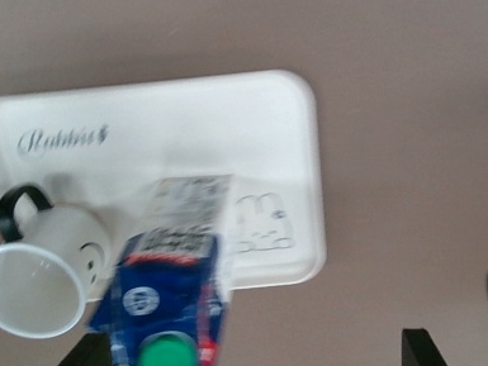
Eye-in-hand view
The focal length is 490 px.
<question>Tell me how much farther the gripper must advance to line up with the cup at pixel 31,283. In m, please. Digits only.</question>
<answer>0.300</answer>
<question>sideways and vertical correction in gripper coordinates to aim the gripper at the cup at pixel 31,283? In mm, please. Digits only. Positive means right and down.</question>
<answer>-236, 95</answer>
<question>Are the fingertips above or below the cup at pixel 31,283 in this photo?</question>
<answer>below</answer>
